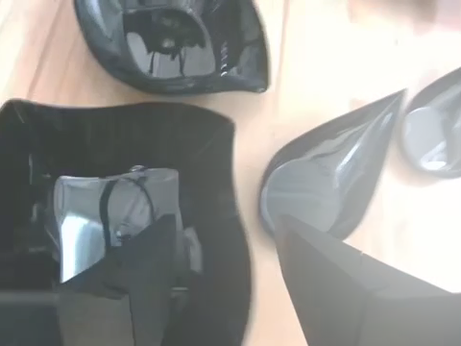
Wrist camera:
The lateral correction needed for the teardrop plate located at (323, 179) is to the right.
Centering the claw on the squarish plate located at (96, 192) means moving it 51 mm left and 7 mm up.
